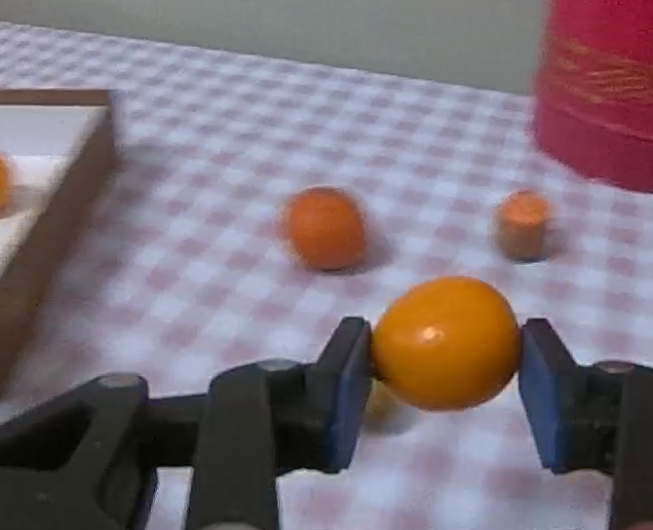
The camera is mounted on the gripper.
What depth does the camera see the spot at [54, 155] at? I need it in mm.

435 millimeters, roughly.

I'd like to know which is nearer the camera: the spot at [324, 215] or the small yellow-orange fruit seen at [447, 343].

That's the small yellow-orange fruit seen at [447, 343].

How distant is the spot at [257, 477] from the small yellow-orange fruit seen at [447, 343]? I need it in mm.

About 67 millimeters, straight-line.

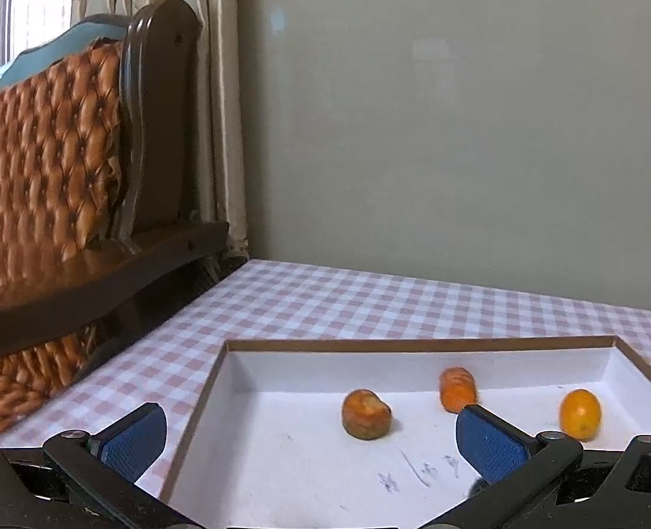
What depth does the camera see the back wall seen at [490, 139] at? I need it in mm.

532 millimeters, roughly.

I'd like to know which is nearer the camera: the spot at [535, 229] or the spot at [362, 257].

That's the spot at [535, 229].

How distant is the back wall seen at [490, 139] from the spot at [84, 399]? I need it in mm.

About 540 millimeters, straight-line.

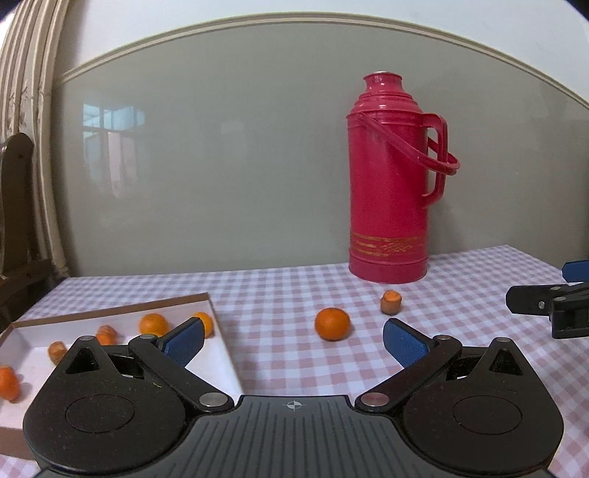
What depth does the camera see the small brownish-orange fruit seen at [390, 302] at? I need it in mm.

346 millimeters, roughly.

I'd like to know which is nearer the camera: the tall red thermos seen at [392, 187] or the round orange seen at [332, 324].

That's the round orange.

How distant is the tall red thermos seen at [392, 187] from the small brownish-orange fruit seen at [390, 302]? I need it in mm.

About 183 millimeters, straight-line.

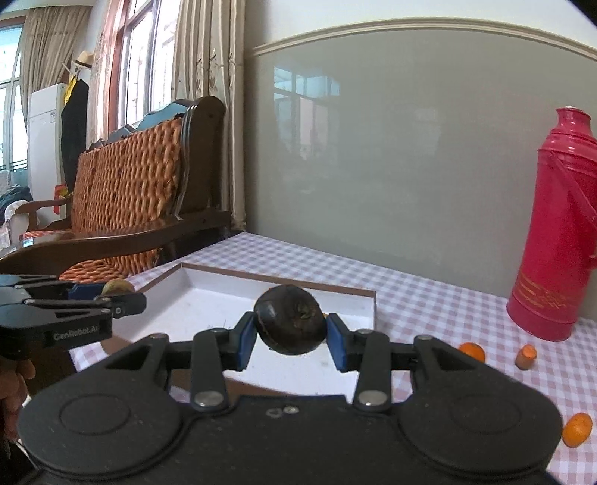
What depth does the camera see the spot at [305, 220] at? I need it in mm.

717 millimeters, roughly.

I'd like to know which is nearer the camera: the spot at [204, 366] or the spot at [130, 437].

That's the spot at [130, 437].

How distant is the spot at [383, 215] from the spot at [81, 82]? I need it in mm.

About 2505 millimeters, straight-line.

